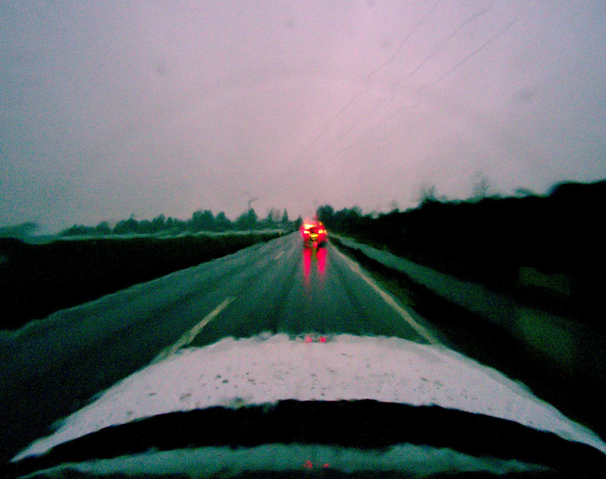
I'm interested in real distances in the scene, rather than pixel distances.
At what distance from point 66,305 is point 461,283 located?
1063 cm

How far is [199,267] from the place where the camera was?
13.2 meters

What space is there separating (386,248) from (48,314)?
18.8m

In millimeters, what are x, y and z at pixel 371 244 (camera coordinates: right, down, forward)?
(6217, 420, 25860)

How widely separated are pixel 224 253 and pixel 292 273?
1213 cm

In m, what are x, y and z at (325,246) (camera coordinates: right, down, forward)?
(1.80, 0.51, 22.27)

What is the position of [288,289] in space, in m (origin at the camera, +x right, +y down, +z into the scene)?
(-0.33, 1.21, 7.19)

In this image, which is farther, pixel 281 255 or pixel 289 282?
pixel 281 255

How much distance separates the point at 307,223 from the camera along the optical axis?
879 inches

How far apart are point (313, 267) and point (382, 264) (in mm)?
10686

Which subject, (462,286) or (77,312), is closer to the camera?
(77,312)

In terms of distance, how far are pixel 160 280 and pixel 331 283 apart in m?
5.94

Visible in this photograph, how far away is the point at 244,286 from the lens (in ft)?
25.3

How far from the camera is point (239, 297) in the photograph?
6.51 m

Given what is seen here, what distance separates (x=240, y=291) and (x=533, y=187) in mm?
26061

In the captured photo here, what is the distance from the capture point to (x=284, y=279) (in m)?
8.70

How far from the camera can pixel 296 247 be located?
2226cm

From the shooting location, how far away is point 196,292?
7.38 meters

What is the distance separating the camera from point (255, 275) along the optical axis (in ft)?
31.0

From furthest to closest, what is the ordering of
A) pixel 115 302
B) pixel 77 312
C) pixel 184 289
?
1. pixel 184 289
2. pixel 115 302
3. pixel 77 312

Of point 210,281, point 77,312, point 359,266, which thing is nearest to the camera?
point 77,312

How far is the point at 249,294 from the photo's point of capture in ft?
22.4

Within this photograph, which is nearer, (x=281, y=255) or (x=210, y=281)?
(x=210, y=281)
